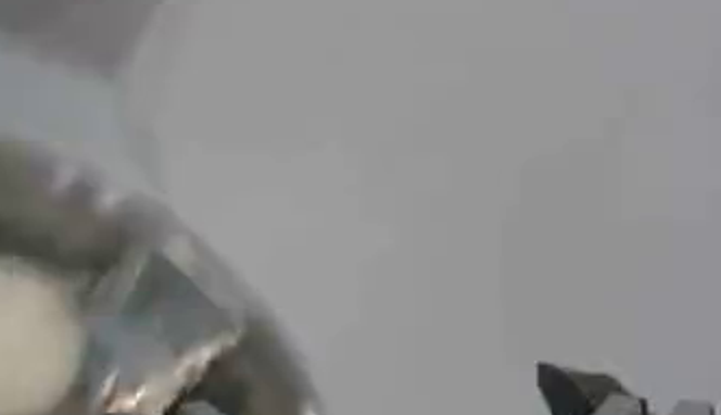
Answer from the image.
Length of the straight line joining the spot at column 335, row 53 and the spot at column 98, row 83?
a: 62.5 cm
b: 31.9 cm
b: 31.9 cm
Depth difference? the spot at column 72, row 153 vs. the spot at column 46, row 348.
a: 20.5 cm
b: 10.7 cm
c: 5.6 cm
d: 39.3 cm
d: 39.3 cm
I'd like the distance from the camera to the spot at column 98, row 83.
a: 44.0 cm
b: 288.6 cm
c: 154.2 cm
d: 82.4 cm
d: 82.4 cm
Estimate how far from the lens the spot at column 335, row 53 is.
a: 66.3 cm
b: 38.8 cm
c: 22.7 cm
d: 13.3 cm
a: 66.3 cm
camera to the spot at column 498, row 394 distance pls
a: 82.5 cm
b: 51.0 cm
b: 51.0 cm
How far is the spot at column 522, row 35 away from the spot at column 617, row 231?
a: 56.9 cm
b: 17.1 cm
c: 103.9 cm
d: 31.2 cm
b: 17.1 cm
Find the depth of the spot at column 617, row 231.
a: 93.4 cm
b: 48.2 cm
b: 48.2 cm
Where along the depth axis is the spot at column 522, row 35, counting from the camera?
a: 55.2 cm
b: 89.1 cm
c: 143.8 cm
a: 55.2 cm
